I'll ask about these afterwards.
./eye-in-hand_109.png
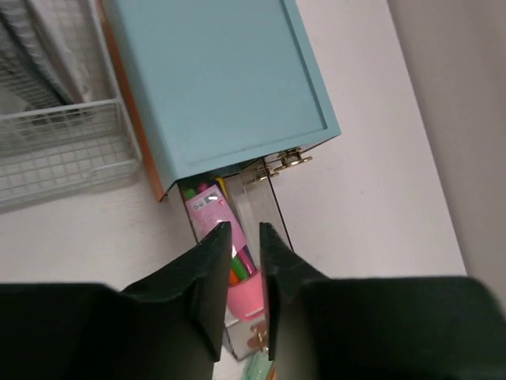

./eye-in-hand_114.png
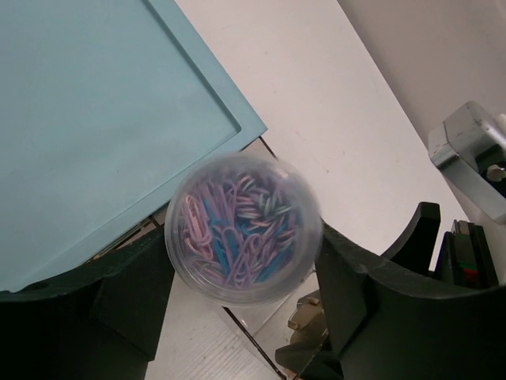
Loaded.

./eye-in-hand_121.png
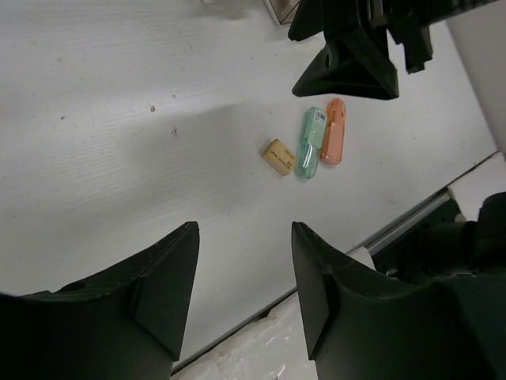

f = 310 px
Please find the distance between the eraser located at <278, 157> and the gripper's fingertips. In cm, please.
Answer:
Approximately 17.6cm.
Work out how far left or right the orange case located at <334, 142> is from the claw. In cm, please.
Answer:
About 9.6cm right.
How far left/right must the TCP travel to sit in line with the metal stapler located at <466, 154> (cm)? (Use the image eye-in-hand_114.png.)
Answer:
8.2cm right or so.
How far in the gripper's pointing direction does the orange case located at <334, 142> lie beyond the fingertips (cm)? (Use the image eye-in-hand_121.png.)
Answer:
18.6cm more.
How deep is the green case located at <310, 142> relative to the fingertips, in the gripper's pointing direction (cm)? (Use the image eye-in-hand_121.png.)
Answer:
Looks like 17.4cm.
